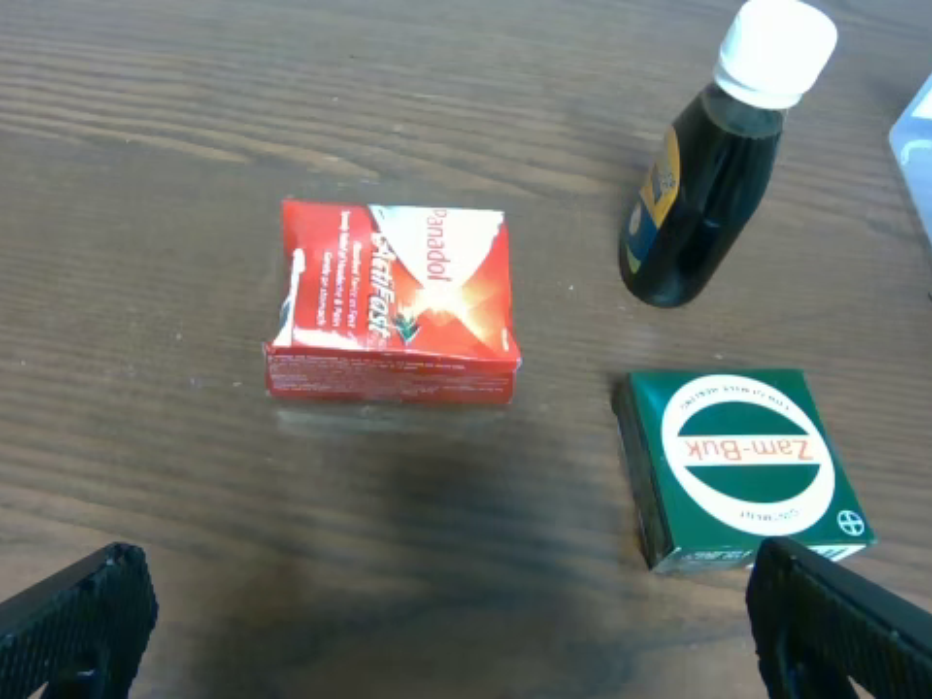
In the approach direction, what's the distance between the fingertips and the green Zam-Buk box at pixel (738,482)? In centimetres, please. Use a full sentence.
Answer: Only counting the approach direction, the green Zam-Buk box at pixel (738,482) is forward of the fingertip plane by 8.8cm.
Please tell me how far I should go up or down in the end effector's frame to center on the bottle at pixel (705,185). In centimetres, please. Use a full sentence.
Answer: The gripper's vertical error to the bottle at pixel (705,185), expressed in its own frame, is 2.8cm up.
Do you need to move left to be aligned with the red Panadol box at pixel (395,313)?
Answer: Yes
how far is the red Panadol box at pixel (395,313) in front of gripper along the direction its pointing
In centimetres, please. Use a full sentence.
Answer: The approach depth from the fingertips to the red Panadol box at pixel (395,313) is about 12.6cm.
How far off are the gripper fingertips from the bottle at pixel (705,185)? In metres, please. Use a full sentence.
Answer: The bottle at pixel (705,185) is located 0.181m from the end effector's fingertips.
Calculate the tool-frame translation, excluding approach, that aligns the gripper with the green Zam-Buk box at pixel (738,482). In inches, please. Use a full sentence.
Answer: To center the green Zam-Buk box at pixel (738,482) on the tool axis, the gripper moves 3.8in right and 2.0in down.
